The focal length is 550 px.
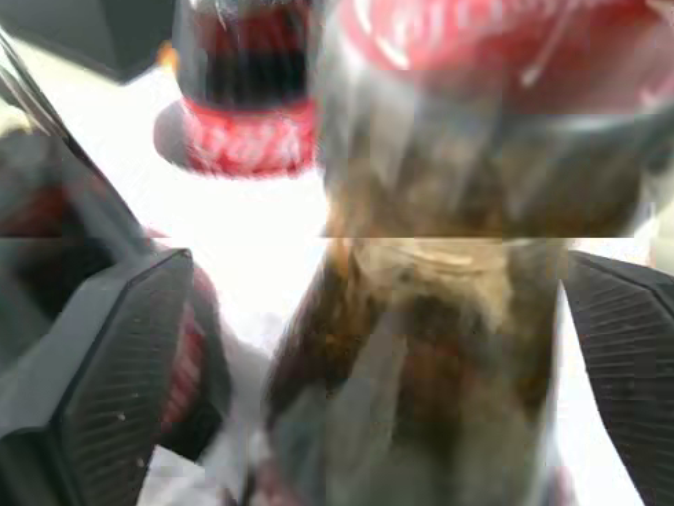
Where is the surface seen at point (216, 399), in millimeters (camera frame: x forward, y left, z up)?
(127, 28, -34)

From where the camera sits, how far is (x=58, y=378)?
0.199ft

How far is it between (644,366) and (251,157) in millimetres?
132

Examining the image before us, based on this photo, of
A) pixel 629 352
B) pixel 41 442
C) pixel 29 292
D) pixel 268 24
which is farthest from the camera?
pixel 268 24

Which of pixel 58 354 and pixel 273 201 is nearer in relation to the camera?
pixel 58 354

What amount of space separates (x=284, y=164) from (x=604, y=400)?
0.121 meters

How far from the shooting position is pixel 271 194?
0.582 ft

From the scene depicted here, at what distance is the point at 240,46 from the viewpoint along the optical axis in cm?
16.0

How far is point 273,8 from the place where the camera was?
15.9 cm

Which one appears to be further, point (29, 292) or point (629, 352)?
point (29, 292)

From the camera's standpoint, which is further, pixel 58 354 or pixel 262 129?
pixel 262 129

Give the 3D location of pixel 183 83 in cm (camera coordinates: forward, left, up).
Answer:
(17.2, 5.0, 5.5)

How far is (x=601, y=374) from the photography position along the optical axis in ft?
0.295

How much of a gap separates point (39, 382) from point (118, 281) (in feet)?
0.066

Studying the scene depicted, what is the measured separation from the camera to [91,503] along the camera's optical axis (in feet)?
0.208

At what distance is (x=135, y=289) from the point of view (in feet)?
0.248

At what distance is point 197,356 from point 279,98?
86mm

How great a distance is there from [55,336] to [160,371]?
0.82 inches

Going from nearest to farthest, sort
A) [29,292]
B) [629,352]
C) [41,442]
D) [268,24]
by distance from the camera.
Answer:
[41,442], [629,352], [29,292], [268,24]

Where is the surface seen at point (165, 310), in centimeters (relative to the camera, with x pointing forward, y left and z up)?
(8.7, 2.8, -0.9)

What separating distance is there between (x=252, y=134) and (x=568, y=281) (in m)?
0.110

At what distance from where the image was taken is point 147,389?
0.079m

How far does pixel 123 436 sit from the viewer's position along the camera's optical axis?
71 mm
